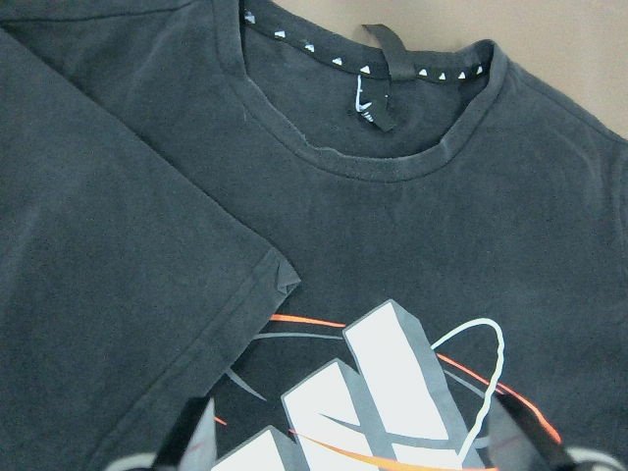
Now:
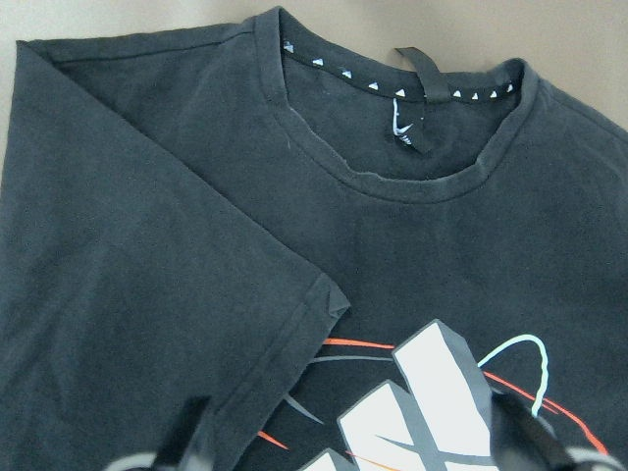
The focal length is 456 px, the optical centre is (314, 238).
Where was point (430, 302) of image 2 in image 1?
[385, 282]
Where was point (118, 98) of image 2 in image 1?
[65, 60]
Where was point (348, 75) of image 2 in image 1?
[311, 48]
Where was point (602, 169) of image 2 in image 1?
[572, 155]
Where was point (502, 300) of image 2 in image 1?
[461, 283]
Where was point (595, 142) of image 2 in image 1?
[565, 128]
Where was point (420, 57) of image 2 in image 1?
[387, 34]
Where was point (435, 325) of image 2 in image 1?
[389, 305]
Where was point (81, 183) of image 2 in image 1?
[21, 145]
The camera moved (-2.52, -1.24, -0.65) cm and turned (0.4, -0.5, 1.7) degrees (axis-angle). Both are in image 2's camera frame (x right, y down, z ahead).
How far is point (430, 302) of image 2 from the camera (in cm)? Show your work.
In image 1: (385, 282)
Lens distortion: small
Corrected for the turn = (385, 282) rotated by (-0.4, 0.5, -1.7) degrees = (390, 283)
Shift in x = 390 − 430 = -40 px
Pixels from centre = 390 − 314 = 76 px
Depth = (focal length × move right − pixels from centre × move ahead) / shift = (456 × (-2.52) − 76 × (-0.65)) / (-40) = (-1149.12 − (-49.4)) / (-40) = -1099.72 / (-40) = 27.5 cm
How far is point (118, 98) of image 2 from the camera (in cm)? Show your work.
In image 1: (65, 60)
Lens distortion: small
Corrected for the turn = (65, 60) rotated by (-0.4, 0.5, -1.7) degrees = (66, 72)
Shift in x = 66 − 118 = -52 px
Pixels from centre = 66 − 314 = -248 px
Depth = (focal length × move right − pixels from centre × move ahead) / shift = (456 × (-2.52) − (-248) × (-0.65)) / (-52) = (-1149.12 − 161.2) / (-52) = -1310.32 / (-52) = 25.2 cm
